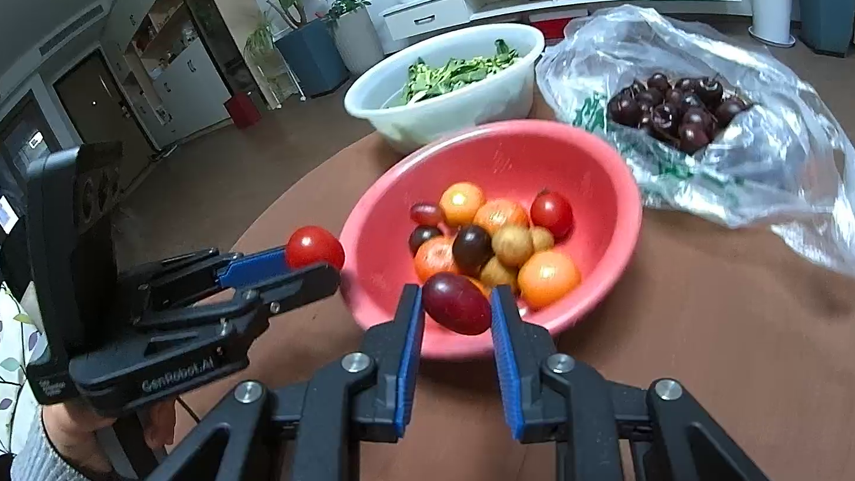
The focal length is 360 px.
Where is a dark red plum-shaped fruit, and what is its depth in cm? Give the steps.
Pixel: (456, 303)
Edges: (440, 325), (474, 284)
Size in pixels = √((474 - 440)² + (325 - 284)²) = 53 px
True size ≈ 1.8 cm
Distance = focal length · true size / size in pixels = 360 · 1.8 / 53 = 12.2 cm
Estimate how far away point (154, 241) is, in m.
1.891
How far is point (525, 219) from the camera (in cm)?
24.5
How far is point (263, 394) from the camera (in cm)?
6.5
